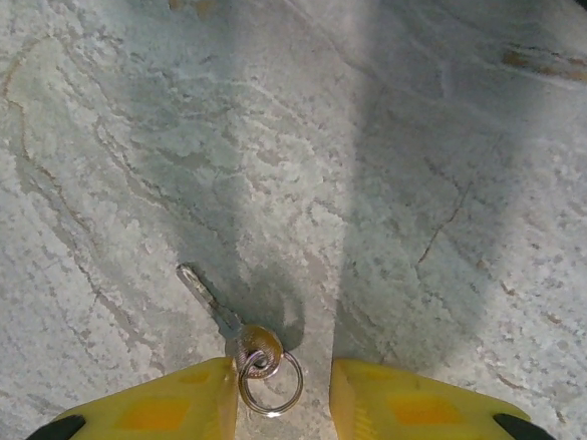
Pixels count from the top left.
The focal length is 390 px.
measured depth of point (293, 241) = 9.1 cm
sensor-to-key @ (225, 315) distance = 9.6 cm
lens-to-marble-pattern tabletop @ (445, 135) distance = 8.3 cm
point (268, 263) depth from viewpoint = 9.3 cm
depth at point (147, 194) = 9.7 cm
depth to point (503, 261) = 8.3 cm
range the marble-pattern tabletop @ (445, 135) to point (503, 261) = 2.9 cm
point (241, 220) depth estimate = 9.3 cm
